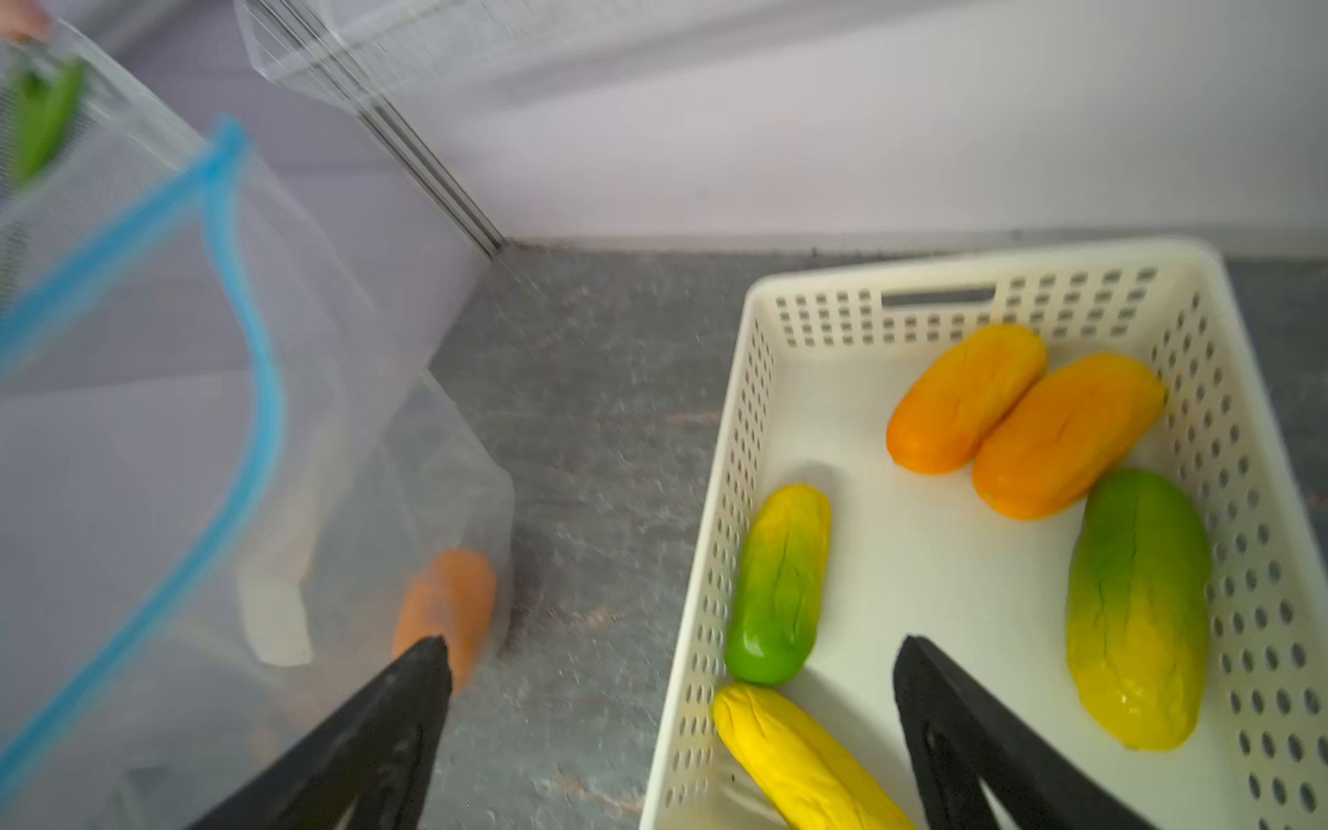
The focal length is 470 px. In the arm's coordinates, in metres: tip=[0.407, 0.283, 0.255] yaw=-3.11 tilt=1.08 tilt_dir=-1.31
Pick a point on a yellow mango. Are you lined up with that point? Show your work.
Yellow mango: pixel (804, 770)
Spot straight below the gripper: (827, 707)
Error right in the image ≈ -0.010 m
Error up in the image ≈ -0.027 m
Image right, in the arm's axes = (cos(yaw), sin(yaw)) = (cos(-3.11), sin(-3.11)) = (-1.000, -0.032)
Image up, in the arm's axes = (-sin(yaw), cos(yaw)) = (0.032, -1.000)
Move = error right × image right + error up × image up = -0.010 × (-1.000, -0.032) + (-0.027) × (0.032, -1.000) = (0.009, 0.027) m
Goal = tip + move = (0.407, 0.283) + (0.009, 0.027) = (0.416, 0.310) m
Distance to move = √(0.009² + 0.027²) = 0.028 m
Lined up (within 0.02 m)? 0.028 ≥ 0.02, so no
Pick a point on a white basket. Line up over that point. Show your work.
White basket: pixel (947, 572)
Spot straight below the gripper: (827, 707)
Error right in the image ≈ 0.084 m
Error up in the image ≈ 0.066 m
Image right, in the arm's axes = (cos(yaw), sin(yaw)) = (cos(-3.11), sin(-3.11)) = (-1.000, -0.032)
Image up, in the arm's axes = (-sin(yaw), cos(yaw)) = (0.032, -1.000)
Move = error right × image right + error up × image up = 0.084 × (-1.000, -0.032) + 0.066 × (0.032, -1.000) = (-0.082, -0.069) m
Goal = tip + move = (0.407, 0.283) + (-0.082, -0.069) = (0.325, 0.214) m
Distance to move = √((-0.082)² + (-0.069)²) = 0.107 m
Lined up before moving (within 0.02 m)? 0.107 ≥ 0.02, so no
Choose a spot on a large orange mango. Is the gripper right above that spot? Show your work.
Large orange mango: pixel (970, 387)
Spot straight below the gripper: (827, 707)
Error right in the image ≈ 0.119 m
Error up in the image ≈ 0.155 m
Image right, in the arm's axes = (cos(yaw), sin(yaw)) = (cos(-3.11), sin(-3.11)) = (-1.000, -0.032)
Image up, in the arm's axes = (-sin(yaw), cos(yaw)) = (0.032, -1.000)
Move = error right × image right + error up × image up = 0.119 × (-1.000, -0.032) + 0.155 × (0.032, -1.000) = (-0.114, -0.159) m
Goal = tip + move = (0.407, 0.283) + (-0.114, -0.159) = (0.293, 0.124) m
Distance to move = √((-0.114)² + (-0.159)²) = 0.196 m
Lined up (within 0.02 m)? 0.196 ≥ 0.02, so no
